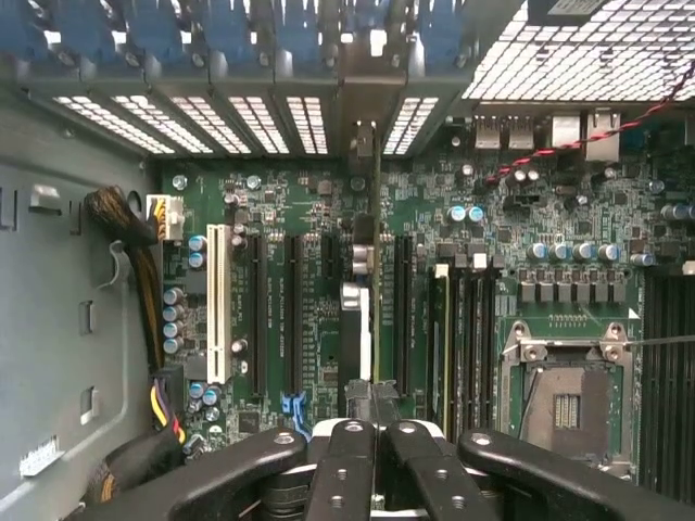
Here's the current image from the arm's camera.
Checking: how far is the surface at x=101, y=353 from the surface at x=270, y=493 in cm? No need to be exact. approx 14 cm
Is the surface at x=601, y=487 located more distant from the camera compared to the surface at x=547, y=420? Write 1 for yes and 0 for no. 0
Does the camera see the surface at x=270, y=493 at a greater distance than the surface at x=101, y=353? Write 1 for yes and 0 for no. 0
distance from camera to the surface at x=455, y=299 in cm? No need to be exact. Depth: 24 cm.
